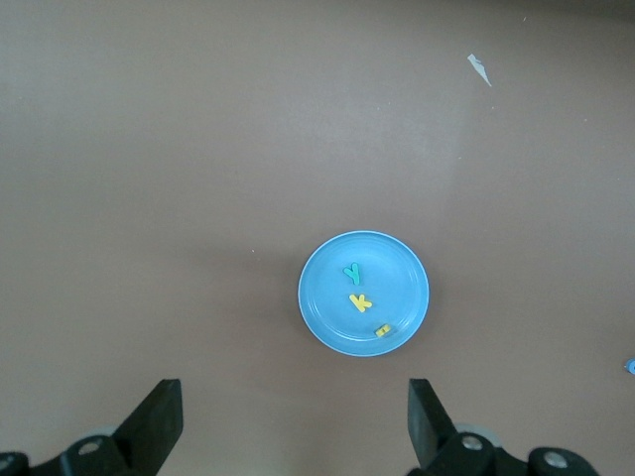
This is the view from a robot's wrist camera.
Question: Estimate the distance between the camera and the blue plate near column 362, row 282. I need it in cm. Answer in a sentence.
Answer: Its depth is about 60.0 centimetres.

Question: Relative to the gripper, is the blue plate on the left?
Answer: No

